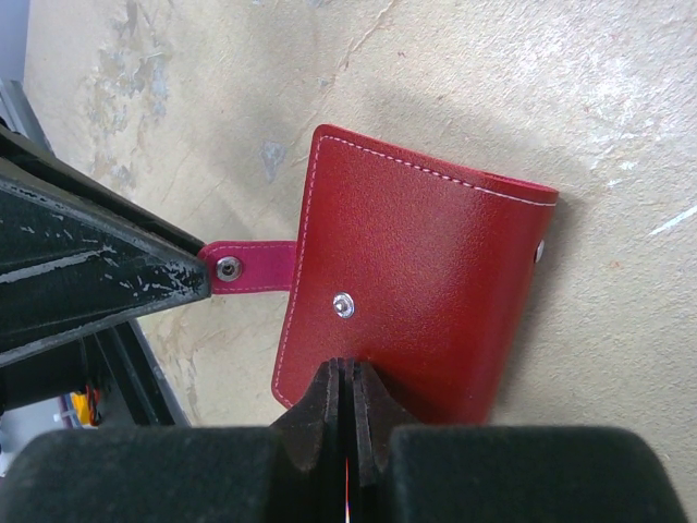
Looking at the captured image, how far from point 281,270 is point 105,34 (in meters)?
0.243

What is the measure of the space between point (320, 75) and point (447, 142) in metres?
0.063

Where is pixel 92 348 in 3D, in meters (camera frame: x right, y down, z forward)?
(-0.192, 0.065, 0.352)

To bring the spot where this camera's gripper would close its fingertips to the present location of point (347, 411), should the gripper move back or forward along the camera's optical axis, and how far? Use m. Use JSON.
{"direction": "back", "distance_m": 0.042}

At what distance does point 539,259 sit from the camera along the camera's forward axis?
0.131 meters

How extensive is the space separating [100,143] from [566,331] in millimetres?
330

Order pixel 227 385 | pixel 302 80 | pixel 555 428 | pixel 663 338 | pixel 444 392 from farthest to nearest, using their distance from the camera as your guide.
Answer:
pixel 227 385 → pixel 302 80 → pixel 444 392 → pixel 663 338 → pixel 555 428

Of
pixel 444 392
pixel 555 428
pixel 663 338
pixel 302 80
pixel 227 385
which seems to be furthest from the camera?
pixel 227 385

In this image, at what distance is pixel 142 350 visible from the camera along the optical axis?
33.1 cm

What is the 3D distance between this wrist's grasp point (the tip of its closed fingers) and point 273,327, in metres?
0.080

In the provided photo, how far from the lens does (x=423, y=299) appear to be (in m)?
0.134

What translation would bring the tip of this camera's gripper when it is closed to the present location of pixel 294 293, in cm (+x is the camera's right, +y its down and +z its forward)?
(-1.9, -1.7, 1.8)

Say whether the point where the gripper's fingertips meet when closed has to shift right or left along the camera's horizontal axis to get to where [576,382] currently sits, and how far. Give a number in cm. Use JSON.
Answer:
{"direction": "right", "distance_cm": 6.2}

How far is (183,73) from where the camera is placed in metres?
0.248

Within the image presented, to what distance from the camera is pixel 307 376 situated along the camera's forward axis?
16.8cm

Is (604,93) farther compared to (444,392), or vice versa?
(444,392)

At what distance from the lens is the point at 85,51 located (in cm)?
33.5

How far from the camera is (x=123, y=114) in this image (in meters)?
0.304

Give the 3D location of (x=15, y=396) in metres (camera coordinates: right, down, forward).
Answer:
(-0.229, 0.093, 0.324)

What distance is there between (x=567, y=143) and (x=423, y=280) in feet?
0.172

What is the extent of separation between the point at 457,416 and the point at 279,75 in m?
0.149

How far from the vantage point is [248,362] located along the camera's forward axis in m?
0.238

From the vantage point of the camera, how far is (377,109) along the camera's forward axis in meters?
0.164

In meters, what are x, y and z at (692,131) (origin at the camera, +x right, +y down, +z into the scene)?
(0.077, -0.029, 0.104)

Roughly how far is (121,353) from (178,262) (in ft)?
0.710

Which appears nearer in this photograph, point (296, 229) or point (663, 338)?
point (663, 338)

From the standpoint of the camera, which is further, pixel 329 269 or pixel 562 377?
pixel 329 269
